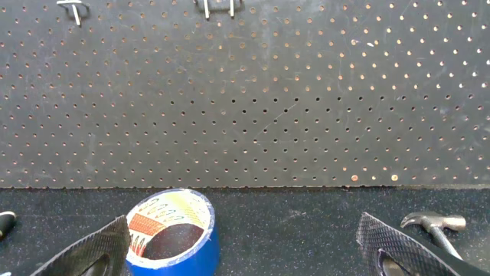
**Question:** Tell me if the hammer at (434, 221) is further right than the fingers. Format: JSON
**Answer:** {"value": true}

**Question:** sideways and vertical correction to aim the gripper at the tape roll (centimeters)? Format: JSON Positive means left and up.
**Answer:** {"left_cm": 7.4, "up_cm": -14.7}

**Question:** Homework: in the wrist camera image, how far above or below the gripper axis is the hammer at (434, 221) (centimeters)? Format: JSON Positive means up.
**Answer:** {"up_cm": -12.6}

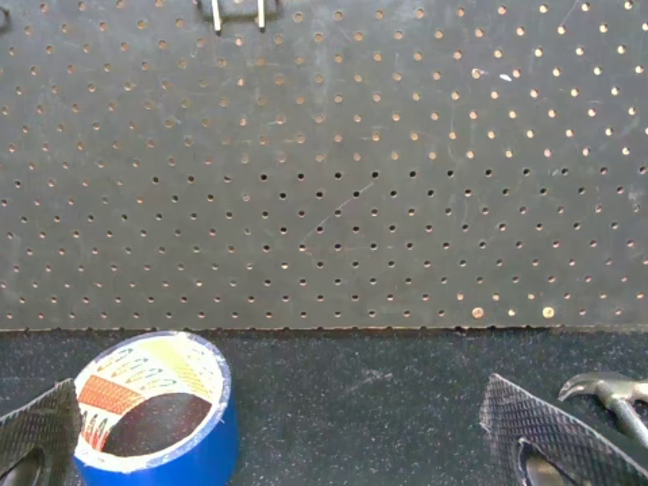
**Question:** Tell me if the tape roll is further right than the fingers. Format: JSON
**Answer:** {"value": false}

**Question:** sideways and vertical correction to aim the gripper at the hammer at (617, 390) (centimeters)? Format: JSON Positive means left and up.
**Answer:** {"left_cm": -19.8, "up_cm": -12.5}

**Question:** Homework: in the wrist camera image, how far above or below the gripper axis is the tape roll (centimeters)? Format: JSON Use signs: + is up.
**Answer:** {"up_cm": -14.7}

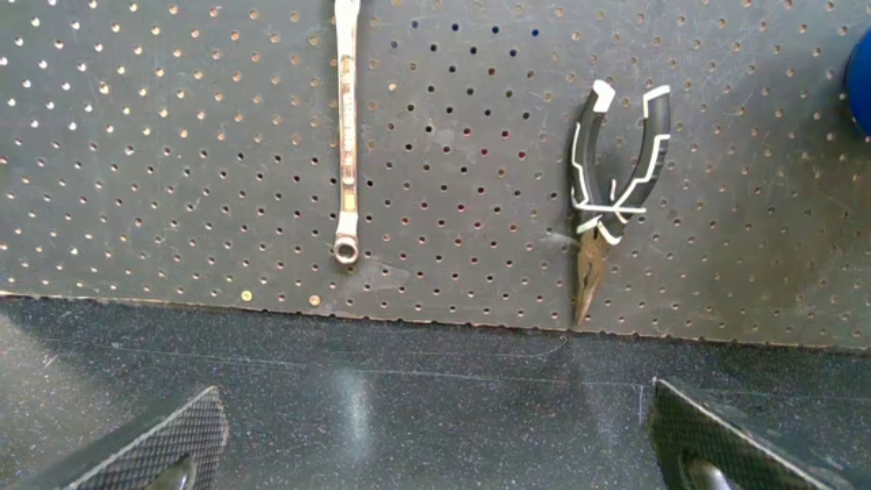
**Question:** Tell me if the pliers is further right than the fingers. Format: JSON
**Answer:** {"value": true}

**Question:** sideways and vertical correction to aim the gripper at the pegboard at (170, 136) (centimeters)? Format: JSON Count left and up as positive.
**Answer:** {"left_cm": 19.2, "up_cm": 0.6}

